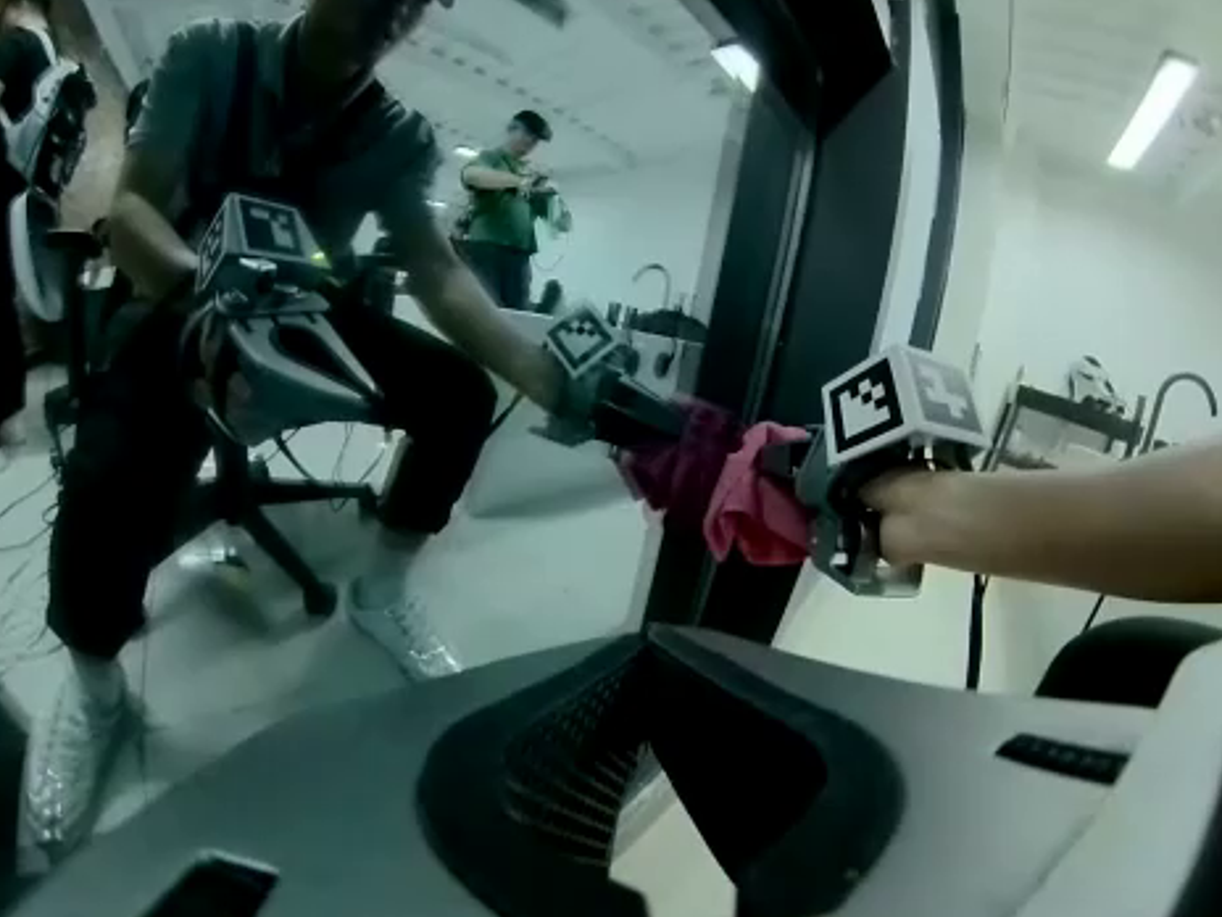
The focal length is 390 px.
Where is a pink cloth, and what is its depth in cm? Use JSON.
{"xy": [757, 512], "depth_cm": 34.4}
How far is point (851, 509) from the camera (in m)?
0.248
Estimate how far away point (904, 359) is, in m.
0.214
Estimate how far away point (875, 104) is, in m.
0.305
